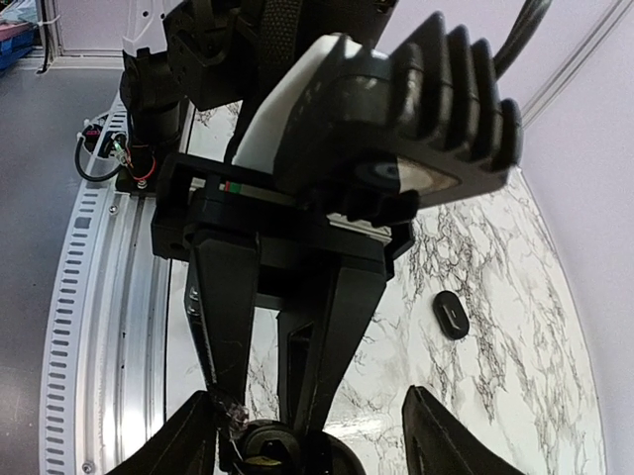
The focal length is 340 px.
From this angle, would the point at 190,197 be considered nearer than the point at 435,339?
Yes

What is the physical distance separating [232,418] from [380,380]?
11.56 inches

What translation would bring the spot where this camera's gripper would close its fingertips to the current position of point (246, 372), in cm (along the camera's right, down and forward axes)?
(-2.0, -1.0, 0.4)

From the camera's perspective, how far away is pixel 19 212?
303 mm

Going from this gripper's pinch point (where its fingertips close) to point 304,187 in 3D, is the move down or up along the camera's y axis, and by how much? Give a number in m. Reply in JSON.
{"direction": "up", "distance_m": 0.063}

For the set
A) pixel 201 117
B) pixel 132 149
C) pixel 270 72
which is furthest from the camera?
pixel 201 117

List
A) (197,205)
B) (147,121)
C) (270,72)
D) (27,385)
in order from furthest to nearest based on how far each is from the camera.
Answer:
(147,121) → (27,385) → (270,72) → (197,205)

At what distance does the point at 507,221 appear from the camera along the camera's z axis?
22.45 inches

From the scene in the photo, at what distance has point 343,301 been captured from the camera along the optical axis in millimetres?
111

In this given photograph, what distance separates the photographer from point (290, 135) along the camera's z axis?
71mm

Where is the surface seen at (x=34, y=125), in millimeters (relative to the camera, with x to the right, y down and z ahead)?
(-395, -158, 363)

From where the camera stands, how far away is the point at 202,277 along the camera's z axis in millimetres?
97

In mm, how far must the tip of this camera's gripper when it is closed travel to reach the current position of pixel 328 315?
31

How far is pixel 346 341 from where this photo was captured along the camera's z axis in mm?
109

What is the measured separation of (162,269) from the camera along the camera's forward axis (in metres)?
0.34

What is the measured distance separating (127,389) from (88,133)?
1.092 feet

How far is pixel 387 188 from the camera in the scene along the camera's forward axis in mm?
69

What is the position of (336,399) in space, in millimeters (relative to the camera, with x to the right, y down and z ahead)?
(28, 169, 323)

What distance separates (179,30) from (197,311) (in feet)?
0.56

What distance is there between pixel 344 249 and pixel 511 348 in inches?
17.79

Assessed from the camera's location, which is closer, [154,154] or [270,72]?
[270,72]

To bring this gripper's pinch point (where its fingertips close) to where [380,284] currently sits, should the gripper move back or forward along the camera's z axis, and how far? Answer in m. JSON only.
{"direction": "forward", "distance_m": 0.022}

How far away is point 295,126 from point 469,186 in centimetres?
3.6

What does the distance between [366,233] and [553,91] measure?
0.80 meters

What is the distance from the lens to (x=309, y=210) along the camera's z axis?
0.12 meters

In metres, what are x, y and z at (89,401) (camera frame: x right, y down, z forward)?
(-0.203, 0.154, 0.246)

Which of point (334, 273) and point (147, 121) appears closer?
point (334, 273)
